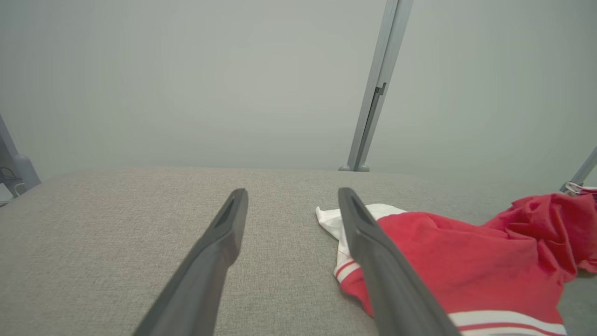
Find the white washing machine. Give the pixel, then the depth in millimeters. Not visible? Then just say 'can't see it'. can't see it
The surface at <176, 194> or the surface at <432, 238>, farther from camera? The surface at <176, 194> lies farther out.
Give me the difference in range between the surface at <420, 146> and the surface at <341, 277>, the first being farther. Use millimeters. The surface at <420, 146> sits 562mm further back.
